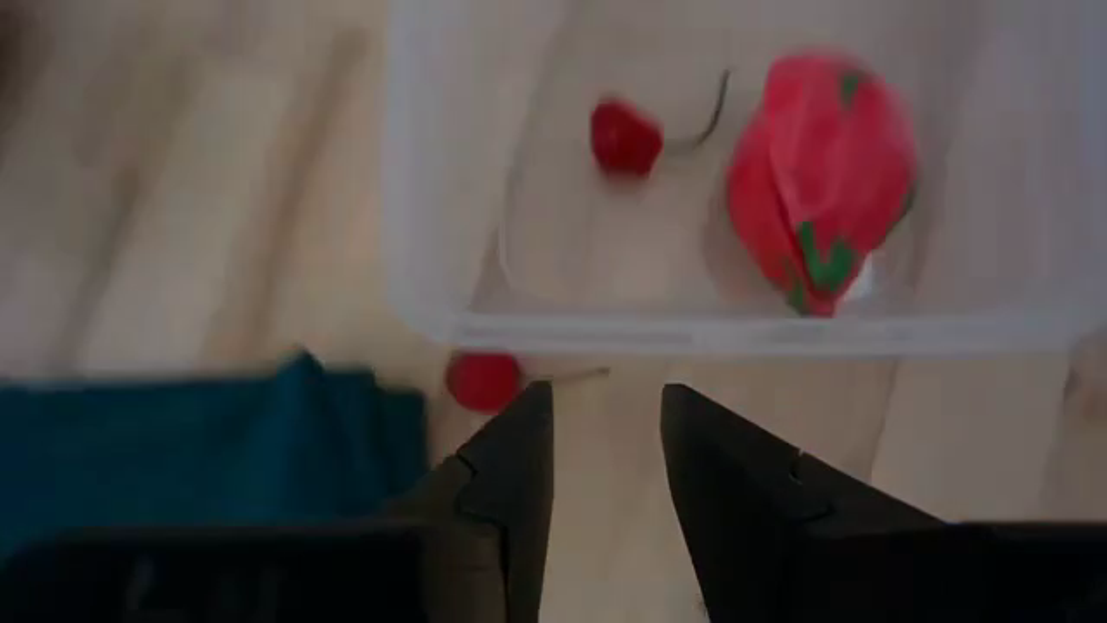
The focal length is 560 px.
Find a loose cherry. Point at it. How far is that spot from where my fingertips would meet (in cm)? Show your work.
Where the fingertips would meet: pixel (609, 414), depth ≈ 11.0 cm
Loose cherry: pixel (485, 376), depth ≈ 18.6 cm
Forward = object depth - fingertip depth = 18.6 - 11.0 = 7.6 cm
Right of the fingertips ≈ -3.4 cm
Down from the fingertips ≈ 0.1 cm
Distance = √(forward² + right² + down²) = √(7.6² + (-3.4)² + 0.1²) = 8.3 cm
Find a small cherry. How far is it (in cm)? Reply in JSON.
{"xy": [625, 134], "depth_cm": 17.3}
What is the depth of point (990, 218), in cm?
17.7
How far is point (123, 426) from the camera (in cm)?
18.6
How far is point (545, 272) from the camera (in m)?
0.19
